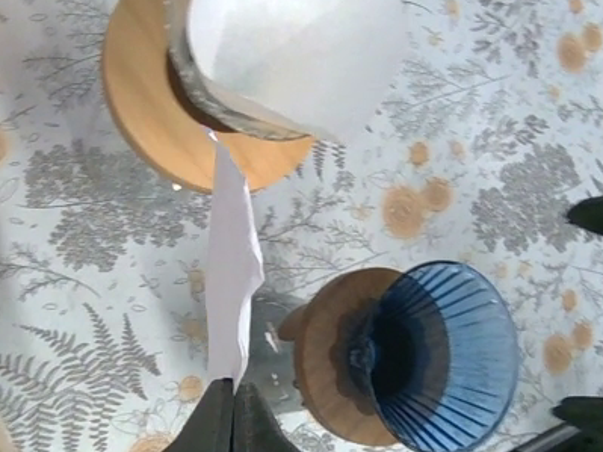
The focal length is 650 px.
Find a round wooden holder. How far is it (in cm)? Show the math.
Position in the image: (319, 327)
Endpoints: (336, 434), (339, 276)
Size in the image = √((339 − 336)² + (434 − 276)²) = 158 px
Real size ≈ 8.5 cm
Depth = focal length × real size ÷ size in the image = 650 × 8.5 ÷ 158 = 35.0 cm
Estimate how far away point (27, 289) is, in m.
0.420
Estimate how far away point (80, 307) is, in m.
0.434
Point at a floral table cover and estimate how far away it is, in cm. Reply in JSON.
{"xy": [21, 207], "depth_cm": 42.1}
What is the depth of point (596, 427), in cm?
22.8
